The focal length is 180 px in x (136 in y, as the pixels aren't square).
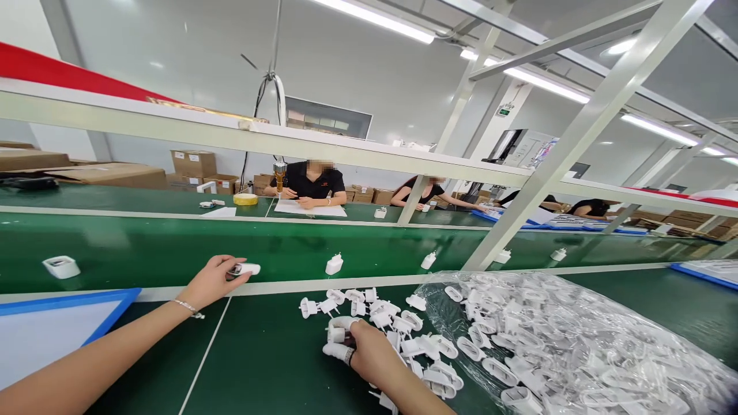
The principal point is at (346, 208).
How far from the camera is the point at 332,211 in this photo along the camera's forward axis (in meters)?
1.063

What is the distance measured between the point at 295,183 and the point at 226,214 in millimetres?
474

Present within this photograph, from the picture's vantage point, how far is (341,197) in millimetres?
1184

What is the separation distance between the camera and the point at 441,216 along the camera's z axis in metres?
1.836

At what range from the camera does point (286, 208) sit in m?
0.952

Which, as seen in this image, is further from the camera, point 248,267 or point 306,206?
point 306,206

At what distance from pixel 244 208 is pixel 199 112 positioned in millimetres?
861

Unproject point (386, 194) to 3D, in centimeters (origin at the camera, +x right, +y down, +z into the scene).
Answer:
(84.9, -40.3, 387.7)

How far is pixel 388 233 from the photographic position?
3.559 feet

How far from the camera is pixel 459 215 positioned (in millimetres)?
1847

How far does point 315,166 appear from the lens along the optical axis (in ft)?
4.105

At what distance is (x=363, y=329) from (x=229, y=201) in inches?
50.95

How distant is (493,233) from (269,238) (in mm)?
1048

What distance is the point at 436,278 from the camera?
468 millimetres

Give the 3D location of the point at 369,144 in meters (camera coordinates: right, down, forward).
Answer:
(0.043, -0.159, 0.340)

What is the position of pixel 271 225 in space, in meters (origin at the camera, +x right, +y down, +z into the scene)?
(-0.413, 0.124, 1.026)

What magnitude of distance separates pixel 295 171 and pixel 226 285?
0.953 meters

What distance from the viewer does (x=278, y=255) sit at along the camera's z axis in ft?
3.492

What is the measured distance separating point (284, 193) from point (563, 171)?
40.18 inches
